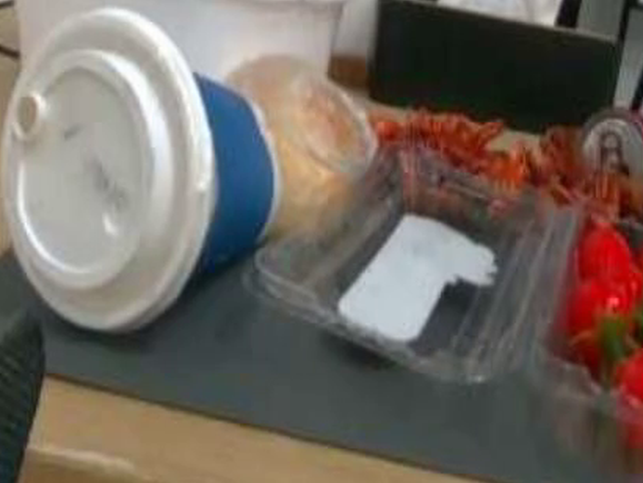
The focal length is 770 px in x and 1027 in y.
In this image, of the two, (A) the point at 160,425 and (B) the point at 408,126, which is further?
(B) the point at 408,126

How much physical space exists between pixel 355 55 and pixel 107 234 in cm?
55.7

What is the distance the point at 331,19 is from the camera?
0.437 m

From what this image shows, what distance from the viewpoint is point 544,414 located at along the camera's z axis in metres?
0.243

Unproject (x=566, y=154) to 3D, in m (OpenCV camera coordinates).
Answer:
(0.160, -0.042, 0.504)

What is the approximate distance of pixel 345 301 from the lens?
0.974 feet

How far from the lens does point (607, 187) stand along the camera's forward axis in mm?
452

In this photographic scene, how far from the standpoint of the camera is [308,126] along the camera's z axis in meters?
0.359

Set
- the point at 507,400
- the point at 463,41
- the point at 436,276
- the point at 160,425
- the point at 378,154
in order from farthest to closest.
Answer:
the point at 463,41
the point at 378,154
the point at 436,276
the point at 507,400
the point at 160,425

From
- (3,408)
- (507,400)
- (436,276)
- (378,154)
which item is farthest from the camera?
(378,154)

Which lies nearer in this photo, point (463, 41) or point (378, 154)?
point (378, 154)

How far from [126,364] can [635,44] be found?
8.844ft

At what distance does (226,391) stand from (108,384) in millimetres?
38

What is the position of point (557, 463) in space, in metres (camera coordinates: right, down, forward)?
(0.077, 0.054, 0.250)

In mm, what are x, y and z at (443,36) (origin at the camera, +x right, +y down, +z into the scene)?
(109, -137, 690)

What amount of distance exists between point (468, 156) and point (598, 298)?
0.169 m

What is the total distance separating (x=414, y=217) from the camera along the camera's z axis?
15.37 inches

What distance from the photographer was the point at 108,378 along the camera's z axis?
24.6 cm

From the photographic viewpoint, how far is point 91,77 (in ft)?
0.827

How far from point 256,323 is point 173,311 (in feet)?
0.105

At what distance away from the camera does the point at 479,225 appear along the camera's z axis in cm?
40.7

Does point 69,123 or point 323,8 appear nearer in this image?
point 69,123

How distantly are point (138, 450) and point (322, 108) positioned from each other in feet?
0.591
